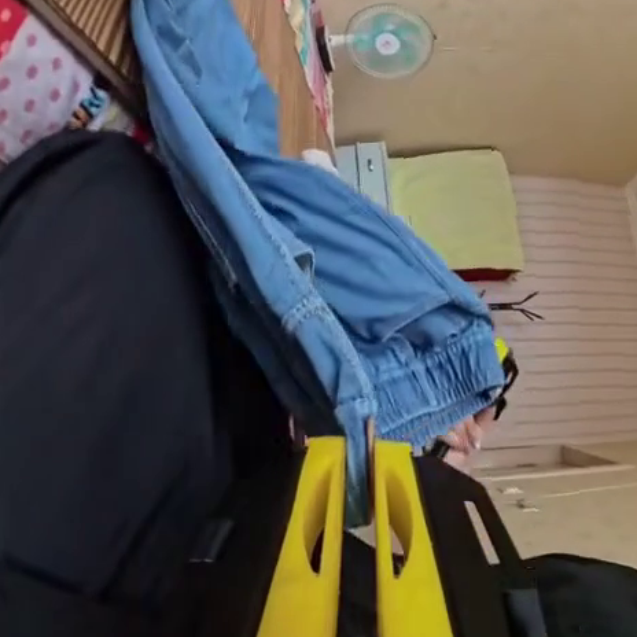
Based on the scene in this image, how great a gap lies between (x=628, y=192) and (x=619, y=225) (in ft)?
1.160

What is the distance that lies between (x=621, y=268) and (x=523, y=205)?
2.961 feet

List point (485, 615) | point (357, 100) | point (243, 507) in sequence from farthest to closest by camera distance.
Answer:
1. point (357, 100)
2. point (243, 507)
3. point (485, 615)

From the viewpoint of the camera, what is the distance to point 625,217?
8.363 feet

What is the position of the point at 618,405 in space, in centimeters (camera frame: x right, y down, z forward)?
(222.1, 49.1, 228.8)

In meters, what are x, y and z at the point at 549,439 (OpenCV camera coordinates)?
(1.650, 0.775, 2.340)

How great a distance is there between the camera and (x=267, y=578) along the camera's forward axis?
0.216 feet

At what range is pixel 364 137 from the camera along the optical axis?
2469mm

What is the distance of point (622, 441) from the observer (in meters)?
2.230

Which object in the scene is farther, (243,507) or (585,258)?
(585,258)

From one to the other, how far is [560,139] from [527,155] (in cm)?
28.1

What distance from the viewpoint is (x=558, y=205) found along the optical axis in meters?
2.649

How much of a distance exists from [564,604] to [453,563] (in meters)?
0.287

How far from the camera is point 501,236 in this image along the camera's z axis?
2.353m

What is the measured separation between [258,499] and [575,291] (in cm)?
306.9

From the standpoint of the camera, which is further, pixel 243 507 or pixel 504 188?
pixel 504 188

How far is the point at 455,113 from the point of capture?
7.210 ft

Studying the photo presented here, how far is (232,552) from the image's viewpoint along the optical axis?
0.240 ft

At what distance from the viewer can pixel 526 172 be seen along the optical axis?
268.4 cm

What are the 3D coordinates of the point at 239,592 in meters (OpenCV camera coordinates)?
(-0.018, 0.052, 0.063)

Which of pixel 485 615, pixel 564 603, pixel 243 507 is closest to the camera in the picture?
pixel 485 615

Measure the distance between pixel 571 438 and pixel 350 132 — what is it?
8.407ft

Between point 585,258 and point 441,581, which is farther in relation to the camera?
point 585,258
